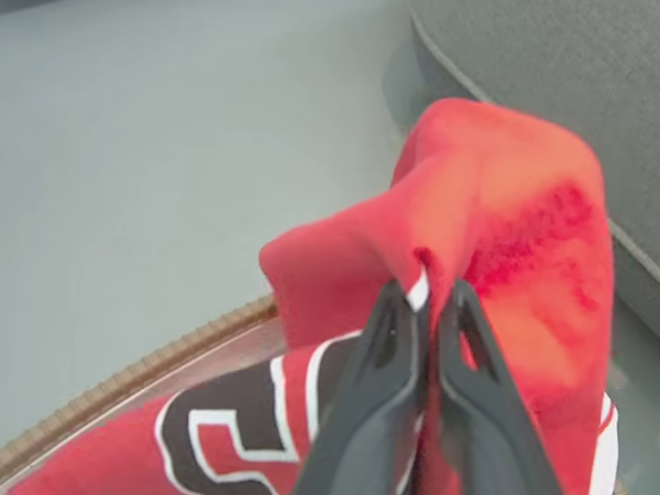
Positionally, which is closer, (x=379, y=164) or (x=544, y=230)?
(x=544, y=230)

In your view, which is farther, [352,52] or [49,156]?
[352,52]

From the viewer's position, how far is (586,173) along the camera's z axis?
0.402 feet

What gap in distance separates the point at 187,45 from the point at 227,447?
1.673 ft

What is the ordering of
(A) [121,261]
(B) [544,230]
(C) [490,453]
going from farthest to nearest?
(A) [121,261] → (B) [544,230] → (C) [490,453]

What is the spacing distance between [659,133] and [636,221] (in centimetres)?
6.7

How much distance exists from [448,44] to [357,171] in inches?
5.51

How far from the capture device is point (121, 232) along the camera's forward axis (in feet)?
1.51

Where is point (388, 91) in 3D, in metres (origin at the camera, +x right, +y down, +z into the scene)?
(0.060, -0.158, 0.584)

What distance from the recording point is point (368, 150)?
0.54 metres

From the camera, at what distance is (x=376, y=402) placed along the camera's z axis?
0.08 metres

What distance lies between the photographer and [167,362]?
26.7cm

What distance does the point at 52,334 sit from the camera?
0.42 meters

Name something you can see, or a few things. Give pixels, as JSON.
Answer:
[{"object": "bunched red garment", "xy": [507, 212]}]

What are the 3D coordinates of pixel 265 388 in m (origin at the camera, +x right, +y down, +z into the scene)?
(-0.013, 0.030, 0.124)

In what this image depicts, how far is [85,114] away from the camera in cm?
51.2

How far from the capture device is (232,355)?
28.1cm

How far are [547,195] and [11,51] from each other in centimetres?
54.5
